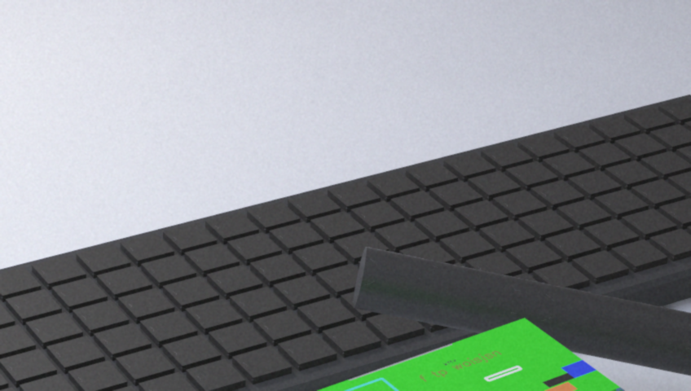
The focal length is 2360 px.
(1) Is the spot at x=240, y=59 more remote from the camera than the keyboard located at x=306, y=249? Reply YES or NO.
Solution: YES
(2) Now find how far the spot at x=479, y=186 is from the keyboard located at x=306, y=249. [centimetres] Number only.
Solution: 9
(3) Please give distance of the spot at x=240, y=59 from the spot at x=385, y=296. [centimetres] Number only.
Solution: 34
(4) what is distance of the spot at x=479, y=186 to the camera
[centimetres] Number only.
Solution: 98
(5) how far away is the spot at x=44, y=344 from the spot at x=180, y=288
[centimetres] Number only.
Solution: 6
(6) Please give distance of the spot at x=247, y=294 from the spot at x=593, y=142. [centimetres] Number only.
Solution: 20
(7) How far from the camera would you say the spot at x=247, y=294 is? [centimetres] Number only.
Solution: 90
